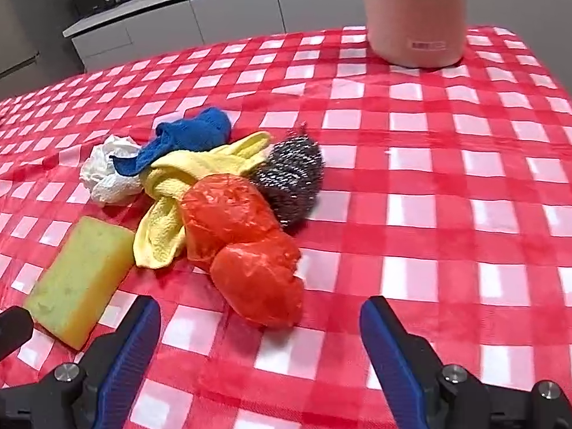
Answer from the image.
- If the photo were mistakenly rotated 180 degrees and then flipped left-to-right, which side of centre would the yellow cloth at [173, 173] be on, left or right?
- Left
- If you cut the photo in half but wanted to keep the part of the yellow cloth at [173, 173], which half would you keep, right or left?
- Left
